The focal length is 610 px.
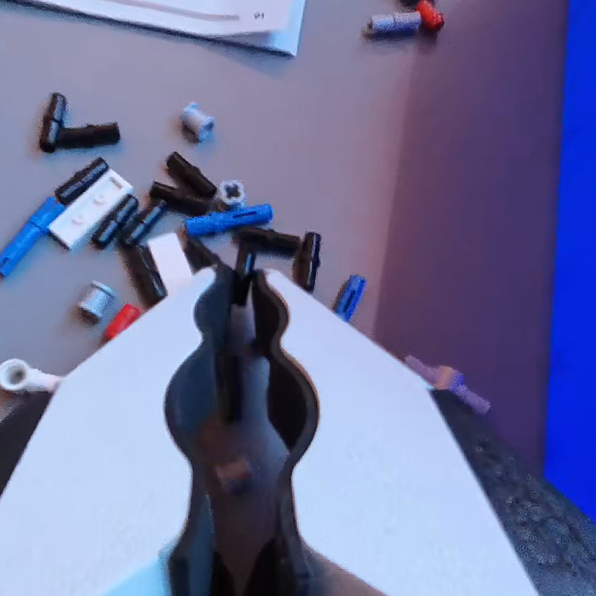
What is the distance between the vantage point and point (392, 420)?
0.09 meters

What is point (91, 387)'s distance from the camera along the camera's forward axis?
0.304 feet

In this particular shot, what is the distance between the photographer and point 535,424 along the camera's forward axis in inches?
6.50

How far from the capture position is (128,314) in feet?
0.50

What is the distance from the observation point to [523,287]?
179 mm

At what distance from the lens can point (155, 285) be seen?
0.15m

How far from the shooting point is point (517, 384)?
0.552 feet

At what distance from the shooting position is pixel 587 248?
16.2 cm

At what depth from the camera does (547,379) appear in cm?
17.0
